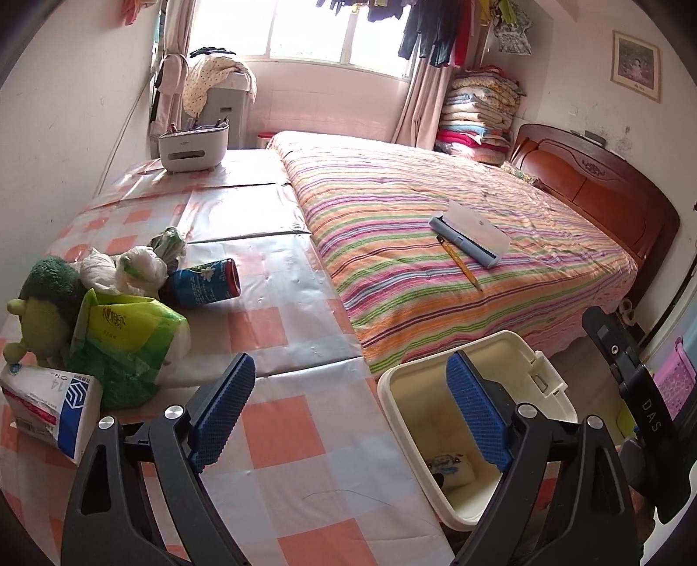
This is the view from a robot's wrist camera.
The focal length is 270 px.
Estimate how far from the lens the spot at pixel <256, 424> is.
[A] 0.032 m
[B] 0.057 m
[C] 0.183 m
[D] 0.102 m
C

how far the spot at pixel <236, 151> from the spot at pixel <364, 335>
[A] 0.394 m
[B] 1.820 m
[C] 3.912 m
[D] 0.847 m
D

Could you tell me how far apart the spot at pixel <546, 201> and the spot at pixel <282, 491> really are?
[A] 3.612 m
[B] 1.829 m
B

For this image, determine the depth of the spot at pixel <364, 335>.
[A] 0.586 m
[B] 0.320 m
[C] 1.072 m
B

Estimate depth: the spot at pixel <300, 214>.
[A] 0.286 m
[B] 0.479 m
B

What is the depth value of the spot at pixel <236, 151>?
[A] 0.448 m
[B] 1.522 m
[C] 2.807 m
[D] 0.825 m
D

